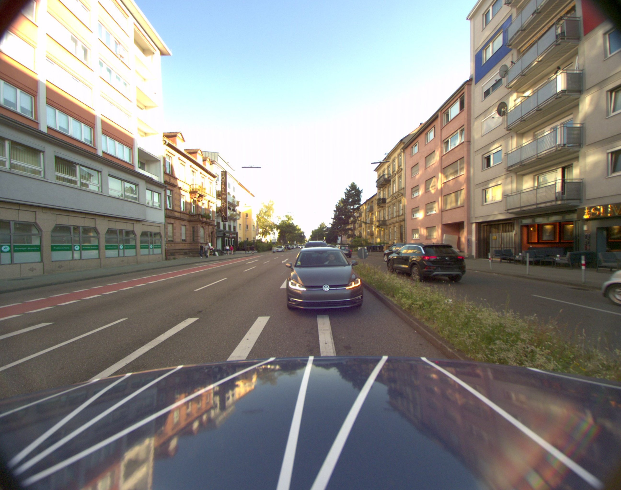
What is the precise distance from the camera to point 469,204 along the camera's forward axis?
62.5ft

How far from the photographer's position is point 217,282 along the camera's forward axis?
34.1 ft

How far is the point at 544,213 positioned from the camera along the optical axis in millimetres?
13146

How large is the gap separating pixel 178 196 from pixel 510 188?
31.8 metres

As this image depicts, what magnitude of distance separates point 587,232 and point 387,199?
2970cm

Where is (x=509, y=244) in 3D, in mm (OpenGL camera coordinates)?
(14851, 192, -16340)

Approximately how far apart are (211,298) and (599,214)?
58.8 feet

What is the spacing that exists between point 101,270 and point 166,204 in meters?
10.7

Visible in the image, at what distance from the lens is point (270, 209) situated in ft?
185

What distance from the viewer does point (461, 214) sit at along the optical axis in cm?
2005

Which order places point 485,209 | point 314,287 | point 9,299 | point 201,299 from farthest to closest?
point 485,209 > point 9,299 > point 201,299 > point 314,287

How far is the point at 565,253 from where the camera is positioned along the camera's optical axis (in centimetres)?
1289

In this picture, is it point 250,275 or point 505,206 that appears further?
point 505,206

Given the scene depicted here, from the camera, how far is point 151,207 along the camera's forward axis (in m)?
21.3

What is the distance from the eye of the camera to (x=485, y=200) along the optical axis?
58.1 feet

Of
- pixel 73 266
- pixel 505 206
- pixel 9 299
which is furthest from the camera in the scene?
pixel 505 206

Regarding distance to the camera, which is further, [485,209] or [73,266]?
[485,209]

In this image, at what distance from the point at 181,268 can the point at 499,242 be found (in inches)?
1016

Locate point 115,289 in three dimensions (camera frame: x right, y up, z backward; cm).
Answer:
(-839, -181, -934)

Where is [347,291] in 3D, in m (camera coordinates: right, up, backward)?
(0.76, -0.92, -4.62)

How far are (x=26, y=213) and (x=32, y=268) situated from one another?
10.00 feet

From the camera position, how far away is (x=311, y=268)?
22.3 feet
